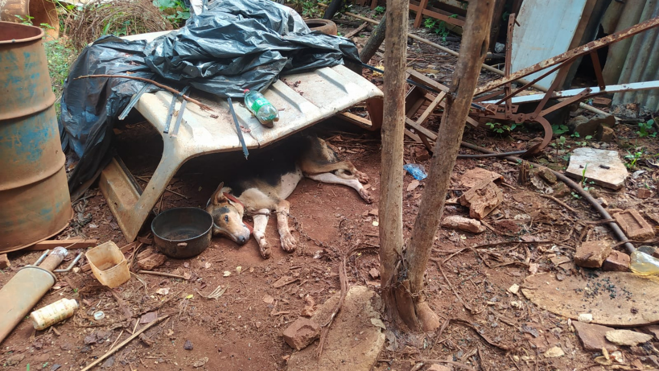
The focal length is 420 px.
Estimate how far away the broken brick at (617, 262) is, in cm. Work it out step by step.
Edges: (602, 265), (629, 264)
True size ≈ 20.8 cm
Size in pixels = √((629 - 602)² + (265 - 264)²) = 27 px
Depth = focal length · true size / size in pixels = 420 · 20.8 / 27 = 323.6 cm
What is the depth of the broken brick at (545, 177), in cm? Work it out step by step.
Edges: (539, 168), (555, 182)
True size ≈ 22.1 cm
Size in pixels = √((555 - 539)² + (182 - 168)²) = 21 px
Depth = focal length · true size / size in pixels = 420 · 22.1 / 21 = 442.0 cm
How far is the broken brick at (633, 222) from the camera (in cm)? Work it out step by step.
Edges: (612, 215), (654, 237)
True size ≈ 39.3 cm
Size in pixels = √((654 - 612)² + (237 - 215)²) = 47 px
Depth = focal length · true size / size in pixels = 420 · 39.3 / 47 = 351.2 cm
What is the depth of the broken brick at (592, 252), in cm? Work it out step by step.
Edges: (574, 253), (609, 253)
True size ≈ 26.8 cm
Size in pixels = 609 - 574 = 35 px
Depth = focal length · true size / size in pixels = 420 · 26.8 / 35 = 321.6 cm
